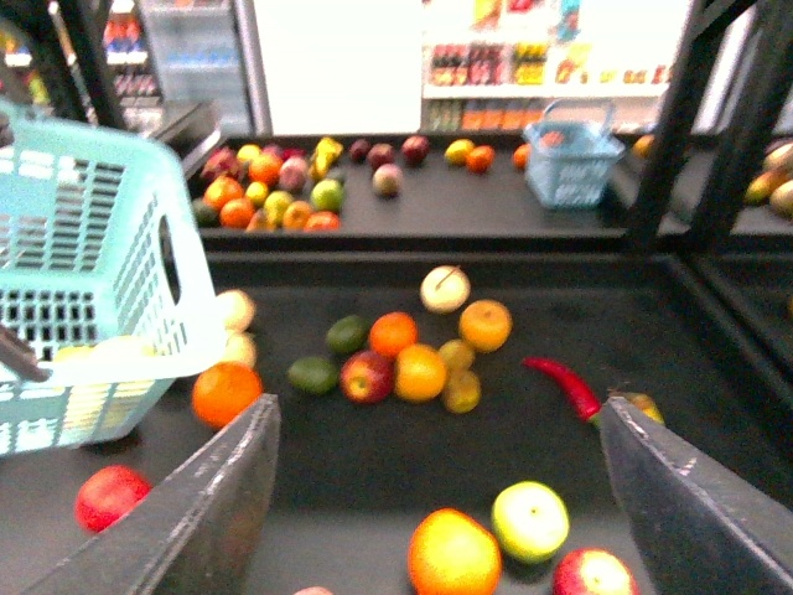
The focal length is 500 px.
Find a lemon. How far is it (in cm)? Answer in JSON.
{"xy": [461, 148], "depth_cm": 166.2}
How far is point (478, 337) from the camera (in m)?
0.83
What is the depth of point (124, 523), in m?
0.07
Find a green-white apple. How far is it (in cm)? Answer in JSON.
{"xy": [529, 513], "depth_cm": 53.4}
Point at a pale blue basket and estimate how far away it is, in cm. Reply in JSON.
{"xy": [89, 192], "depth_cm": 50.3}
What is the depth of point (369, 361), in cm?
73.7
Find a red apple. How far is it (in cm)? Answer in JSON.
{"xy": [367, 372], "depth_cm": 72.4}
